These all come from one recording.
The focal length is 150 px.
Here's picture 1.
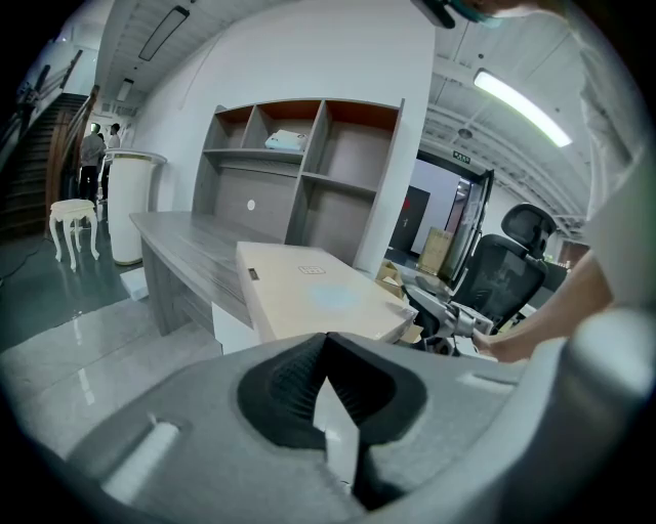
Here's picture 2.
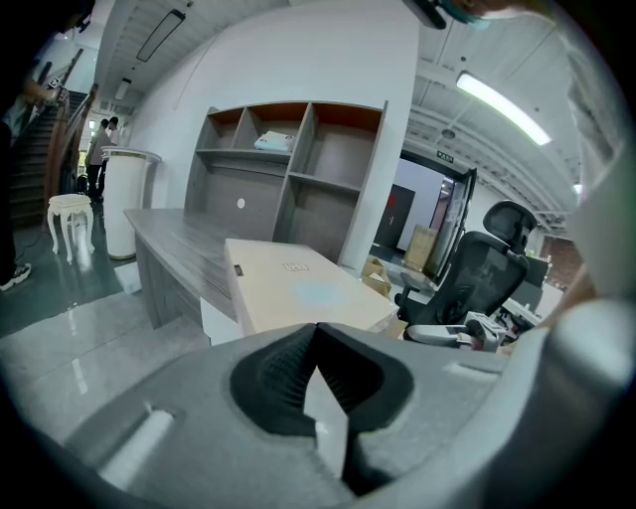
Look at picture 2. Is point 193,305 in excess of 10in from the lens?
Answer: Yes
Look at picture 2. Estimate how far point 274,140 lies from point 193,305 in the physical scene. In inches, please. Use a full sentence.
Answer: The actual distance between point 193,305 and point 274,140 is close to 33.8in.
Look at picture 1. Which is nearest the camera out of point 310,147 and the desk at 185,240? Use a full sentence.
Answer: Weighing point 310,147 against the desk at 185,240 for camera distance, the nearer is the desk at 185,240.
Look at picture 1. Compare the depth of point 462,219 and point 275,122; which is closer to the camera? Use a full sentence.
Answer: Looking at point 462,219 and point 275,122, what sits nearer the lens is point 275,122.
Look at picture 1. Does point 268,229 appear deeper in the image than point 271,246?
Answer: Yes
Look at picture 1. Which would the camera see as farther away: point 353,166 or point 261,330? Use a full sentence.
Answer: Of point 353,166 and point 261,330, the more distant from the viewpoint is point 353,166.
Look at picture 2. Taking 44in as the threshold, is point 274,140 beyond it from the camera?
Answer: No
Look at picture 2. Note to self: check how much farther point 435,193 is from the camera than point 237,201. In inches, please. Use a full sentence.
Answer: The depth gap between point 237,201 and the farther point 435,193 is 93.8in.
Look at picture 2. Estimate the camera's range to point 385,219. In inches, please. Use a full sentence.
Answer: Point 385,219 sits 161.9in from the camera.
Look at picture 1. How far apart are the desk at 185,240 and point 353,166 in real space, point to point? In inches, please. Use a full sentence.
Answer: From the desk at 185,240 to point 353,166 it is 24.5in.
